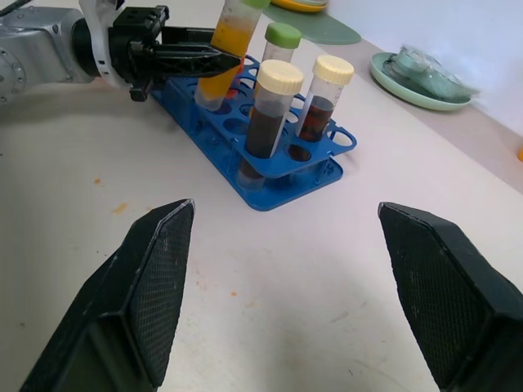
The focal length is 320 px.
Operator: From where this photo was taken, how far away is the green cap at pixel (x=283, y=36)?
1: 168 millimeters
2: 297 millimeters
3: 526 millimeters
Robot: 2
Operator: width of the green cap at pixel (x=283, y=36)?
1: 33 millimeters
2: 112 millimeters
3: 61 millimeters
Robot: 1
